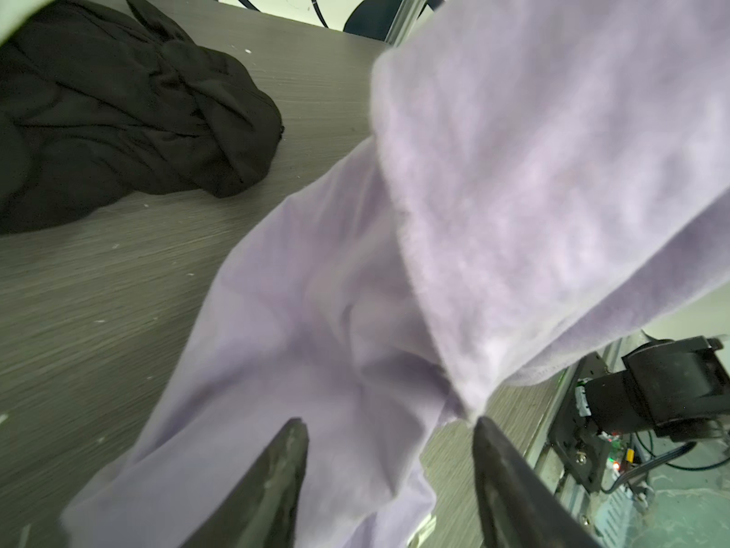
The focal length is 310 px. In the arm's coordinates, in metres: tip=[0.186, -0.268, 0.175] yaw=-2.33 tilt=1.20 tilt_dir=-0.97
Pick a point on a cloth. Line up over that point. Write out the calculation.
Cloth: at (106, 111)
Going straight down, the gripper lands at: (266, 486)
Error right in the image ≈ -0.185 m
Error up in the image ≈ 0.219 m
Image right, in the arm's axes = (cos(yaw), sin(yaw)) = (cos(-2.33), sin(-2.33)) = (-0.688, -0.725)
Image up, in the arm's axes = (-sin(yaw), cos(yaw)) = (0.725, -0.688)
Move = error right × image right + error up × image up = -0.185 × (-0.688, -0.725) + 0.219 × (0.725, -0.688) = (0.286, -0.017) m
Target = tip + move = (0.186, -0.268) + (0.286, -0.017) = (0.472, -0.285) m
Length of the move = √(0.286² + (-0.017)²) = 0.287 m
Lined up to begin with (within 0.02 m)? 0.287 ≥ 0.02, so no
